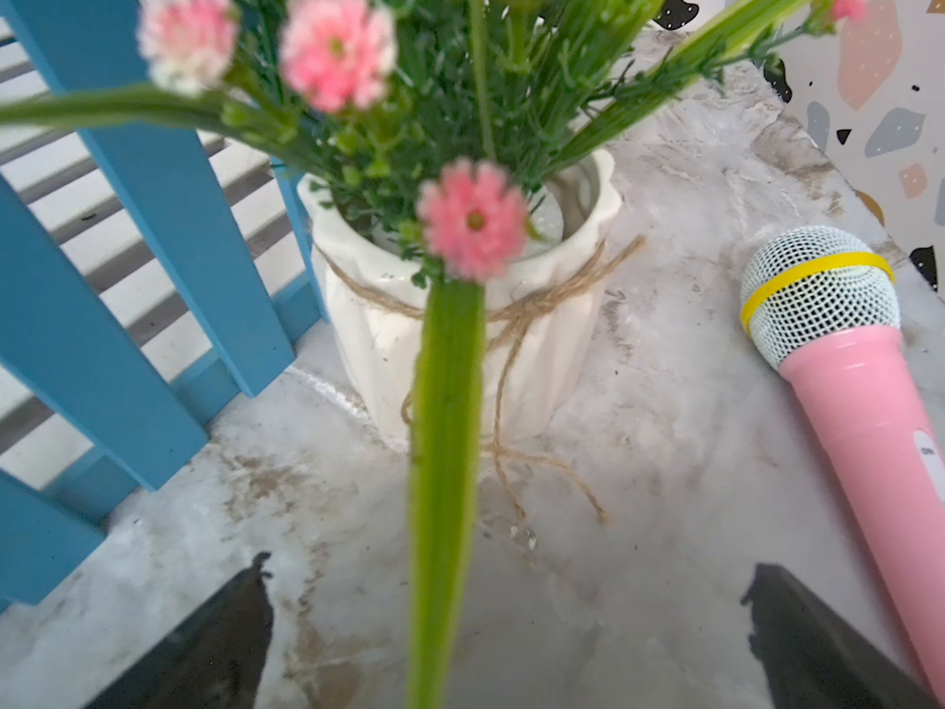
How far forward along the tool axis does the microphone at 818,286 sit relative to the gripper's fingertips? No need to be exact. 9 cm.
lateral delta fingertips to the microphone at 818,286
No need to be exact. Right 10 cm.
